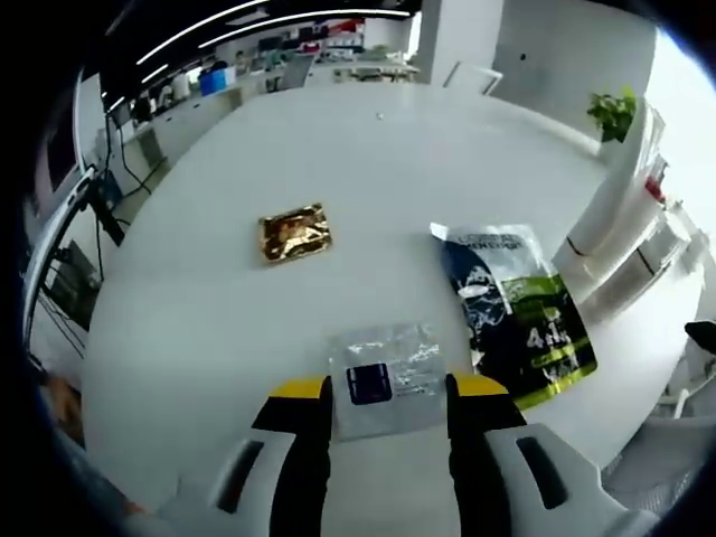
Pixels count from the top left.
**Question:** From this vantage point, how far off is the spot at pixel (348, 285)? Answer in inches.
**Answer:** about 6.5 inches

**Question:** When you look at this photo, can you tell me which of the two, the spot at pixel (449, 167) or the spot at pixel (209, 378), is positioned farther away from the camera that took it?
**Answer:** the spot at pixel (449, 167)

**Question:** Range to the spot at pixel (269, 344)? Answer in inches.
**Answer:** about 5.4 inches

**Question:** which one is more distant the spot at pixel (298, 212) or the spot at pixel (261, 177)
**Answer:** the spot at pixel (261, 177)

**Question:** Say the depth of the spot at pixel (480, 188). Answer in inches.
**Answer:** about 9.9 inches

